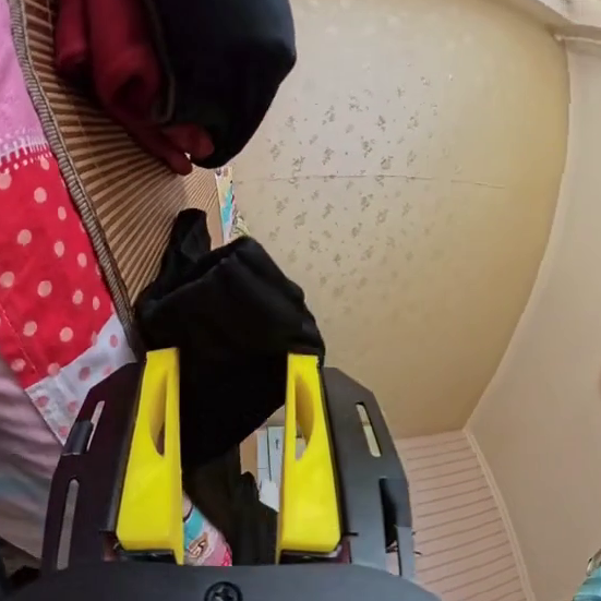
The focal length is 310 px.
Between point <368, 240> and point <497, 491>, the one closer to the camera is point <368, 240>.
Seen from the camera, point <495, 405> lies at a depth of 3.39 metres.
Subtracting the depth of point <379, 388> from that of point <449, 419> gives 0.65 metres.
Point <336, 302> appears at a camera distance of 2.63 metres.
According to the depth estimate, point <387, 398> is 3.28 metres from the camera.
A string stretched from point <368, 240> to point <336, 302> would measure 0.58 metres.
